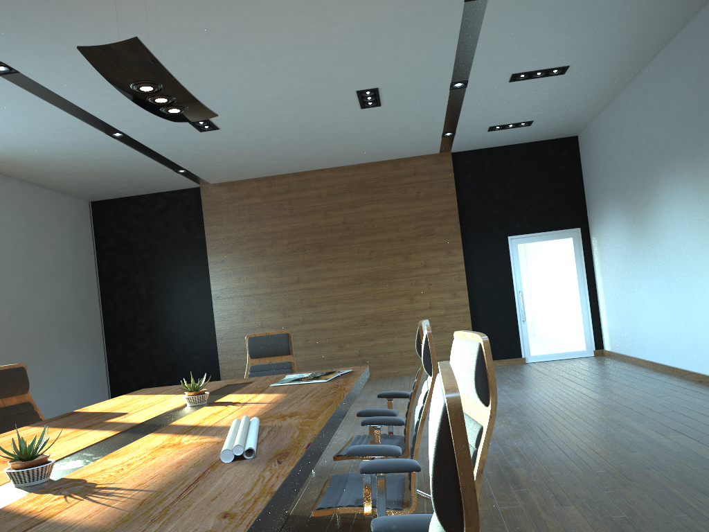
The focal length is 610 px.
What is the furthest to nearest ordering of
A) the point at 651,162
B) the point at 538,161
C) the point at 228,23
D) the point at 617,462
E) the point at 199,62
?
the point at 538,161 → the point at 651,162 → the point at 199,62 → the point at 228,23 → the point at 617,462

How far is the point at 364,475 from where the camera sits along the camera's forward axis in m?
2.45

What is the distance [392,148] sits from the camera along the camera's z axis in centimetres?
980

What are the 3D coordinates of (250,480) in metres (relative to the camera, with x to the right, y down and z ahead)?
(-0.28, 0.51, 1.68)

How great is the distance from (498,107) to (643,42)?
207 cm

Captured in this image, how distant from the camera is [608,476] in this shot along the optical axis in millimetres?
3873

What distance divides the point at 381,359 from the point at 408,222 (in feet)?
7.89

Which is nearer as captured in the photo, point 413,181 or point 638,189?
point 638,189

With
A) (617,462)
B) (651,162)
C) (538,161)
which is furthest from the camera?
(538,161)

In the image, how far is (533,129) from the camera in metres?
9.59

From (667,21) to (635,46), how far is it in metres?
0.56

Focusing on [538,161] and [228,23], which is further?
[538,161]

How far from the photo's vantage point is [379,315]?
1052cm

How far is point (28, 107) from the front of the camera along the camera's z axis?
6.43 m

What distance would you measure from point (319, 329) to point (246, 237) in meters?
2.07

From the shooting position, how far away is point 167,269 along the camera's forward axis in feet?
36.1

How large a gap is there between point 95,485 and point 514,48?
236 inches

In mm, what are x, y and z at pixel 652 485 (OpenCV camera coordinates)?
(1757, 1129, 3616)

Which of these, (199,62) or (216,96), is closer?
(199,62)

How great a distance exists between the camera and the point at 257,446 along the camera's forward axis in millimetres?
2125

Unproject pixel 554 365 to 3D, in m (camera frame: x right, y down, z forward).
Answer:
(3.15, 1.12, 9.66)

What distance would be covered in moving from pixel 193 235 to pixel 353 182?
3014 mm

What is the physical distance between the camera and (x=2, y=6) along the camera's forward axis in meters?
4.47
